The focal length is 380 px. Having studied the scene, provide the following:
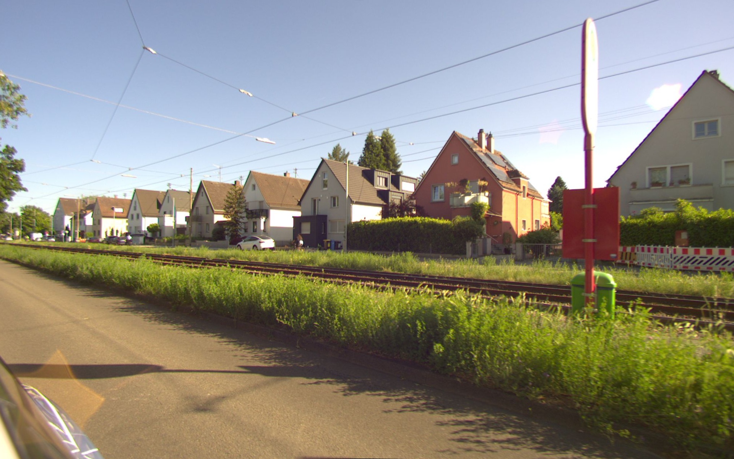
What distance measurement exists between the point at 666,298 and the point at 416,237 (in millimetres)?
19474

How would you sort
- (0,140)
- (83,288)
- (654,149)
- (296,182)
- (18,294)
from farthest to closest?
(296,182), (654,149), (0,140), (83,288), (18,294)

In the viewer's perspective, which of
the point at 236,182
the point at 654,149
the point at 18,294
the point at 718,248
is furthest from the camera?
the point at 236,182

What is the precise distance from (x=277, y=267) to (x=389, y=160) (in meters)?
47.3

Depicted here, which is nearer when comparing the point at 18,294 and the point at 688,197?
the point at 18,294

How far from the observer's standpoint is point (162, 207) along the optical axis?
74.0m

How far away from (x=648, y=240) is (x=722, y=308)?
19.1 meters

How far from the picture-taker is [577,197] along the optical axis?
4.10m

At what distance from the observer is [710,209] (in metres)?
21.2

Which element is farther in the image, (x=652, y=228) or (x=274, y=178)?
(x=274, y=178)

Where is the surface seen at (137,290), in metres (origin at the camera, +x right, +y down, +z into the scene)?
(-5.46, 1.48, 9.31)

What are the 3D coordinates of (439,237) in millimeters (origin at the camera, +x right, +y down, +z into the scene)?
(5517, 632, 26901)

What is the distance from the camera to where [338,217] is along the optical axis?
42.0m

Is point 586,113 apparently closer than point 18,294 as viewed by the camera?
Yes

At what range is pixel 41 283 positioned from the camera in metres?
12.3

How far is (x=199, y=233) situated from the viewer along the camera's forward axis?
63.3 m

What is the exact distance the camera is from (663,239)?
60.4 ft

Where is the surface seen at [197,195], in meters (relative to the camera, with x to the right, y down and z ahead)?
(-27.58, -5.40, 64.03)

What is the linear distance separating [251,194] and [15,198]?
84.2ft

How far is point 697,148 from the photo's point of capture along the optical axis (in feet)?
74.0

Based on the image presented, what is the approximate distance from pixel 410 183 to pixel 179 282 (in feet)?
153

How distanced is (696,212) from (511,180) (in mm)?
16324

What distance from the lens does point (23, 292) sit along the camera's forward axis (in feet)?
33.4
